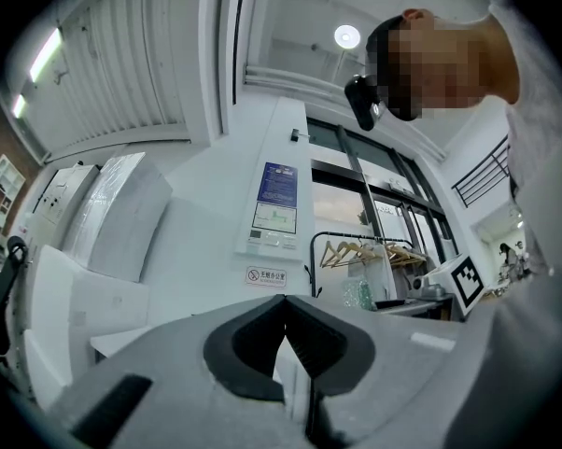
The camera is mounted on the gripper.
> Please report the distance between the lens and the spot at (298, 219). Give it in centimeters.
About 102.5 centimeters from the camera.
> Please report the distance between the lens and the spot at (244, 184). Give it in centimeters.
About 113.9 centimeters from the camera.
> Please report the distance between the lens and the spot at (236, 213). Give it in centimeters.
About 100.3 centimeters from the camera.
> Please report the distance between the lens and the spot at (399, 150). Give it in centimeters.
About 318.2 centimeters from the camera.
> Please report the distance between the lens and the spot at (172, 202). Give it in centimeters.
About 94.3 centimeters from the camera.
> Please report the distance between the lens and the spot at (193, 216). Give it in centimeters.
About 92.9 centimeters from the camera.
